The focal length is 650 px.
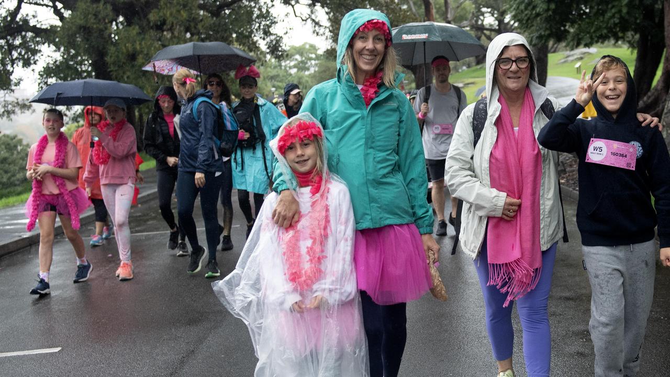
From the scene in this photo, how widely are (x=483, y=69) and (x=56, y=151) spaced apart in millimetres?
60370

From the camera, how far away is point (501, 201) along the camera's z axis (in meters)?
3.46

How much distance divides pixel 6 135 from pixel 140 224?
21824 mm

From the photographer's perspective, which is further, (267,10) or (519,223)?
(267,10)

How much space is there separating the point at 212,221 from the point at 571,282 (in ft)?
11.9

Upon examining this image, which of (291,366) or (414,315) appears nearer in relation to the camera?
(291,366)

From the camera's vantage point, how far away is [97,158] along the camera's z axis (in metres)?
7.36

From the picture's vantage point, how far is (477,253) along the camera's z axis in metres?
3.68

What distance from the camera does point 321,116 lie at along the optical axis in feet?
11.0

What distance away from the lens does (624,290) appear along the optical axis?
11.1 feet

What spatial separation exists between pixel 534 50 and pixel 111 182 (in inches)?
455

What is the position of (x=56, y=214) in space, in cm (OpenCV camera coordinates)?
(-296, 28, 686)

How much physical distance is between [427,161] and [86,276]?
14.0 ft

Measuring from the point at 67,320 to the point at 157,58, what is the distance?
374cm

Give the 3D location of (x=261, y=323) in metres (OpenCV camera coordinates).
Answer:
(-0.37, 0.68, 3.27)

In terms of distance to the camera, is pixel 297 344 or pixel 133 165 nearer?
pixel 297 344

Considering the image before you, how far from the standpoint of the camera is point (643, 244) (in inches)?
132

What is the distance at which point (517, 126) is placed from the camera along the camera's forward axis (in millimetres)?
3604

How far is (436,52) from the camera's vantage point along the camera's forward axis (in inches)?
347

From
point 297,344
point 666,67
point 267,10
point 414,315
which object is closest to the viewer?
point 297,344

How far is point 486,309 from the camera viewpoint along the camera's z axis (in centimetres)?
376

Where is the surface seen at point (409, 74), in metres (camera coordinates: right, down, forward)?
(7.56, -11.68, 65.94)

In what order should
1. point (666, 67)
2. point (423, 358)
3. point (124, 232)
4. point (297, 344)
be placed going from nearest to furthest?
1. point (297, 344)
2. point (423, 358)
3. point (124, 232)
4. point (666, 67)
